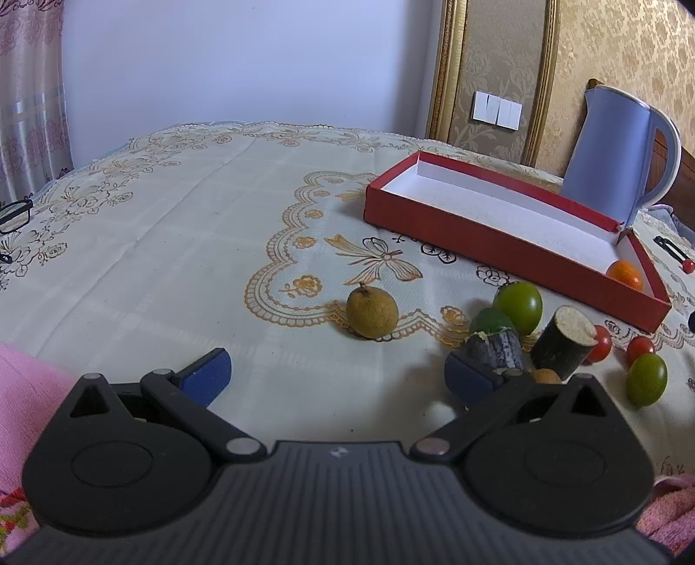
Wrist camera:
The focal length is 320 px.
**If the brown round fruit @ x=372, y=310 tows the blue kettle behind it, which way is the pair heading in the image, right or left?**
left

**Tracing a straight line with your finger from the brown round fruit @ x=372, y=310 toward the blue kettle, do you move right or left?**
right

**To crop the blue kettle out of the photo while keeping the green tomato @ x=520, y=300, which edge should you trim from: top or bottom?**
top

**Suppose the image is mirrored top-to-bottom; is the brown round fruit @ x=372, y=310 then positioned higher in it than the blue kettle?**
yes

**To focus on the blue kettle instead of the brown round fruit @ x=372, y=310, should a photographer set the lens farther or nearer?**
farther

